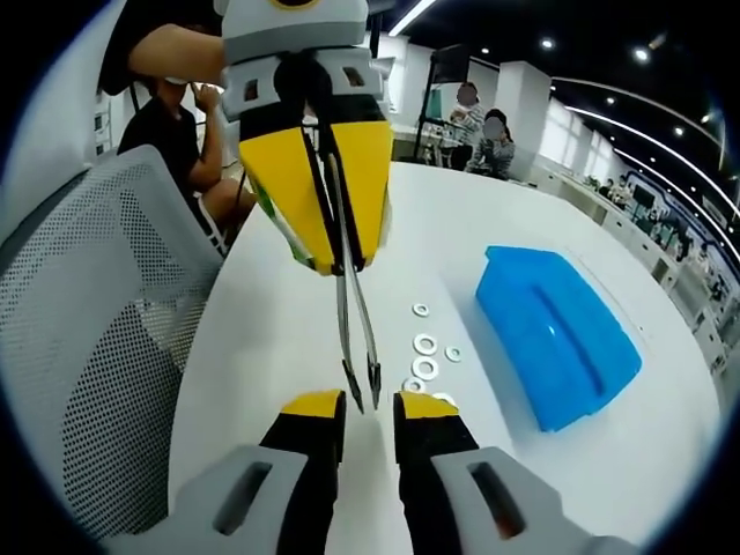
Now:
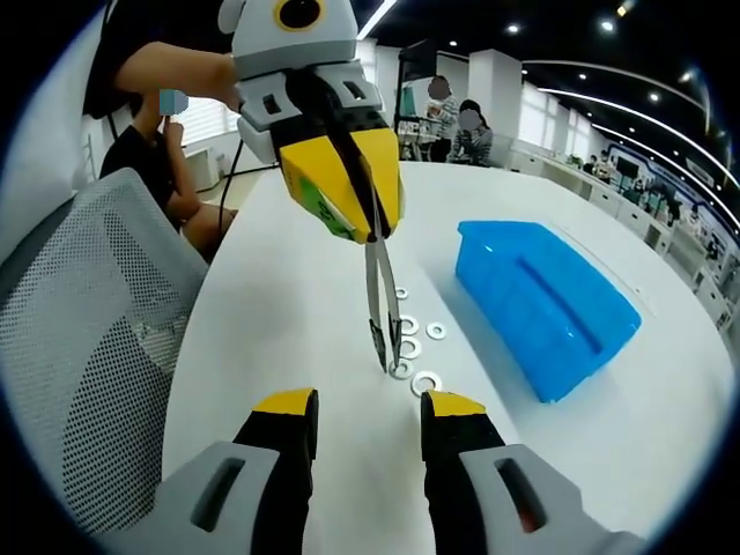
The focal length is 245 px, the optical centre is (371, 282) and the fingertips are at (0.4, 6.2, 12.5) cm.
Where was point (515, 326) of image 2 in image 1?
[527, 356]
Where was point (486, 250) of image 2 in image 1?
[507, 276]
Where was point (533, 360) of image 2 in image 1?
[540, 391]
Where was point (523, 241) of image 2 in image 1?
[542, 270]
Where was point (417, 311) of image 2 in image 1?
[438, 331]
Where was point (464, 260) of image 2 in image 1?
[485, 284]
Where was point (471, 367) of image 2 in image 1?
[483, 393]
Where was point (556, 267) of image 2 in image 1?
[570, 300]
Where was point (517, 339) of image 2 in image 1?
[528, 369]
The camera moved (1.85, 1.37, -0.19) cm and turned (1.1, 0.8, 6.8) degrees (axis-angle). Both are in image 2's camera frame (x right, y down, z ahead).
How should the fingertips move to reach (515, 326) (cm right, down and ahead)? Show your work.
In image 1: (527, 356)
Lens distortion: too large to triangulate
Estimated depth ≈ 15.2 cm
Right of the camera ≈ 10.3 cm
Down from the camera ≈ 3.2 cm
Offset = (right, down, depth) - fingertips = (10.3, 3.2, 15.2) - (0.4, 6.2, 12.5) = (9.9, -3.0, 2.7) cm
Would the fingertips close on that exact spot? no
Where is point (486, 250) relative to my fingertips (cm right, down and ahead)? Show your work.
In image 1: (507, 276)
Lens distortion: too large to triangulate
Estimated depth ≈ 17.4 cm
Right of the camera ≈ 8.9 cm
Down from the camera ≈ -2.5 cm
Offset = (right, down, depth) - fingertips = (8.9, -2.5, 17.4) - (0.4, 6.2, 12.5) = (8.5, -8.7, 4.9) cm
Would the fingertips close on that exact spot? no
